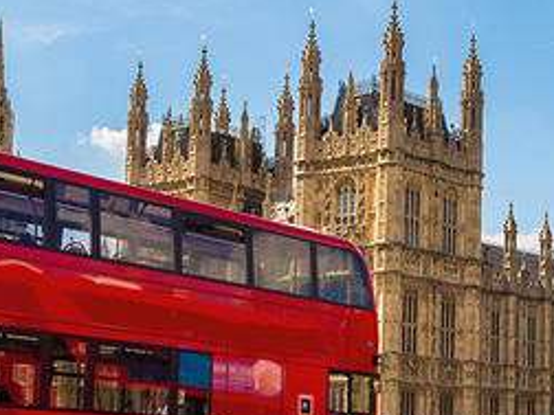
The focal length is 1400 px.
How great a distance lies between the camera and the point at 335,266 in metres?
19.7

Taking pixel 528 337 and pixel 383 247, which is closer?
pixel 383 247

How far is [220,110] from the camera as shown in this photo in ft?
221

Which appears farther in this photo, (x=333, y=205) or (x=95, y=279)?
(x=333, y=205)

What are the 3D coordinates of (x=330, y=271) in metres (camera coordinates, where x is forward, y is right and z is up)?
(19.71, 0.76, -0.89)

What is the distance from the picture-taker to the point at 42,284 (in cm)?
1581

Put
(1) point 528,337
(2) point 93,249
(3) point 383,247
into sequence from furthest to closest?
(1) point 528,337, (3) point 383,247, (2) point 93,249

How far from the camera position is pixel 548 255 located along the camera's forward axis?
221 feet

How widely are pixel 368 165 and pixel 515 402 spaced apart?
45.6 feet

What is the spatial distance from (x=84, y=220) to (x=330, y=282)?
458cm

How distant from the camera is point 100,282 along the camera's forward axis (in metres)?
16.4

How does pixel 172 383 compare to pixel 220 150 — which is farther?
pixel 220 150

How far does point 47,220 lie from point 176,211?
211cm

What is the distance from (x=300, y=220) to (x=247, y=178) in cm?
825

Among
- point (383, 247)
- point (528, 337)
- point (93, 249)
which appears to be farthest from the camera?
point (528, 337)

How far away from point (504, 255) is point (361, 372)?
46.3 meters

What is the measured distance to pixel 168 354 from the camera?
1731 cm

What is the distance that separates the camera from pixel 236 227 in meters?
18.3

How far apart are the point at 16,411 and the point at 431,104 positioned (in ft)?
148

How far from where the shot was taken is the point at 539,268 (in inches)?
2774

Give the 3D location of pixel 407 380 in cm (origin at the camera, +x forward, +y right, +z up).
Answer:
(5710, 534, -702)

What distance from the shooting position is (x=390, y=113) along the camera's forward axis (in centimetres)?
5731

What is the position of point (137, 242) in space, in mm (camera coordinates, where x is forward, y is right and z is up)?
(16913, -1655, -410)
